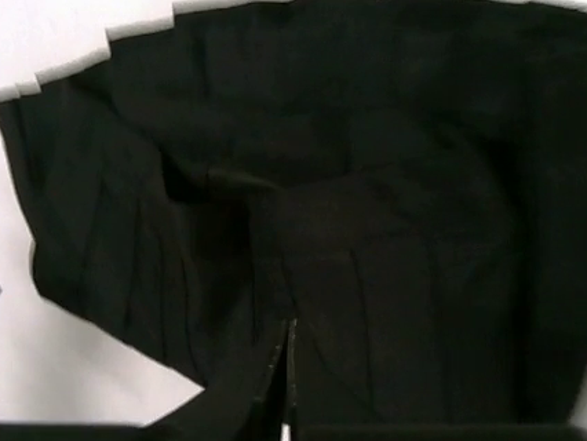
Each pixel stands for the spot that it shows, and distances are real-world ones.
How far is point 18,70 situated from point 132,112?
187mm

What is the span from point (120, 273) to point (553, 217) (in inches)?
11.62

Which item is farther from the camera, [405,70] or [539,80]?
[405,70]

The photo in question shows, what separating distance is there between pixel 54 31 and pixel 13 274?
26.8 cm

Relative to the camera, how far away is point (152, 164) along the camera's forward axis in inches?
13.50

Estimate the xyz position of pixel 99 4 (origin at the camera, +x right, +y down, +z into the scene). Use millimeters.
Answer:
(-129, -143, 376)

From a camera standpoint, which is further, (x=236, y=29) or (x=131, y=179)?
(x=131, y=179)

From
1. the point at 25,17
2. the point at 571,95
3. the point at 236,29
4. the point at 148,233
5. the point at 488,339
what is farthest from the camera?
the point at 25,17

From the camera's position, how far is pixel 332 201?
0.828 feet

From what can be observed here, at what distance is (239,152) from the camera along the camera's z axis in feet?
0.95

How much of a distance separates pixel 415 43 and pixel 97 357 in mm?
389

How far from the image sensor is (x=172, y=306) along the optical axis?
357mm

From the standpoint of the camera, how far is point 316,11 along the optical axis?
0.26 metres

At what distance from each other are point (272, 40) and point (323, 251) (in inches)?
4.20

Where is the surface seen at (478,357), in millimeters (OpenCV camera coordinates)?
(78, 57, 219)

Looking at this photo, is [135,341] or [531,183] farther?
[135,341]

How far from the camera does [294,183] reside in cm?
26.7

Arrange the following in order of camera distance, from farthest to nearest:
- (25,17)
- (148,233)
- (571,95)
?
1. (25,17)
2. (148,233)
3. (571,95)

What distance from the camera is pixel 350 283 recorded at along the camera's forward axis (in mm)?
255

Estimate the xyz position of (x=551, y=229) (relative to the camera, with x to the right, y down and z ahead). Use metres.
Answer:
(0.093, 0.003, 0.191)

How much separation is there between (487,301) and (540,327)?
2.2 centimetres

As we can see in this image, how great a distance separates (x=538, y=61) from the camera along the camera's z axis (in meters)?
0.19

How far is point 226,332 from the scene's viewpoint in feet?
1.07
